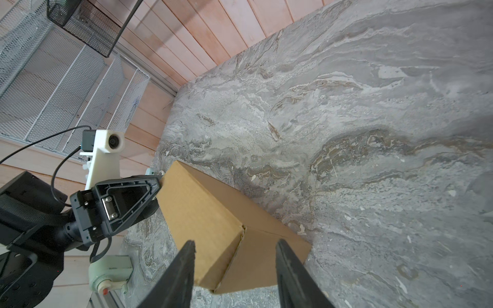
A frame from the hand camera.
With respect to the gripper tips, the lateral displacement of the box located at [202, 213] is 3.3 cm left.
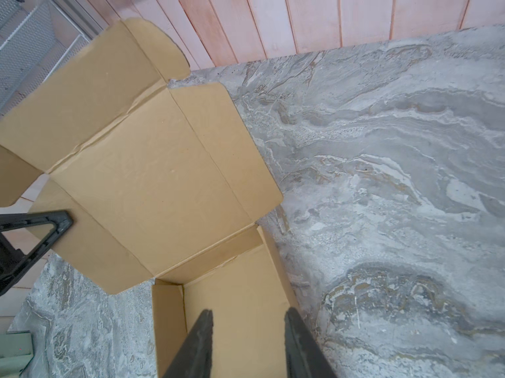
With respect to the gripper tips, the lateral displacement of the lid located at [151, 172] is 9.3 cm left.
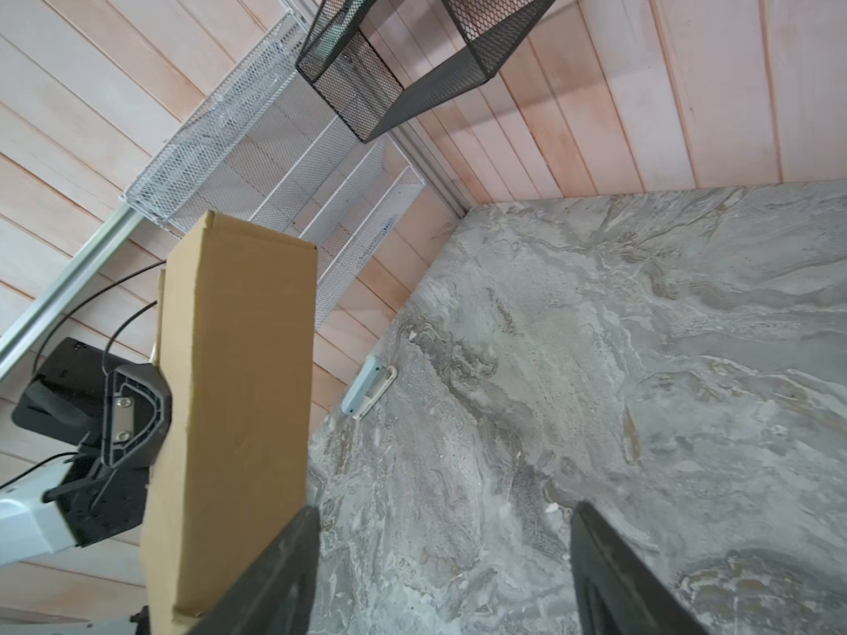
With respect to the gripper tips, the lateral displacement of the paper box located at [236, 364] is 10.0 cm left.
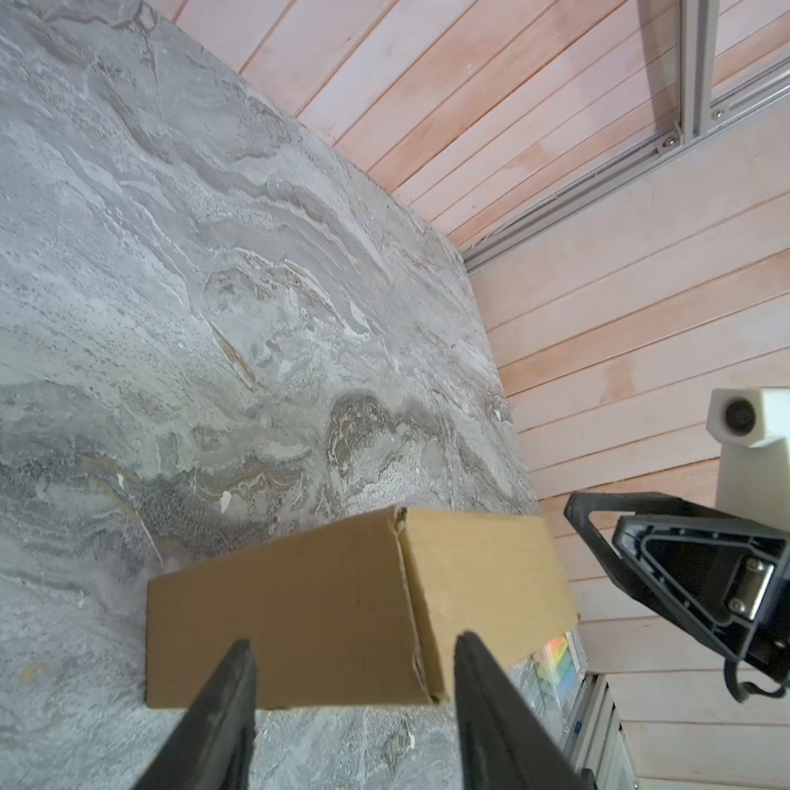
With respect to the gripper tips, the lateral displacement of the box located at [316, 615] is 1.2 cm left.
